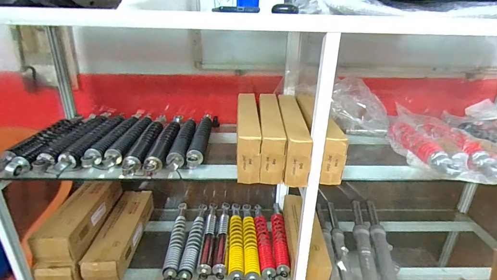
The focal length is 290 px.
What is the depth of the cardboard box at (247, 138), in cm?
81.0
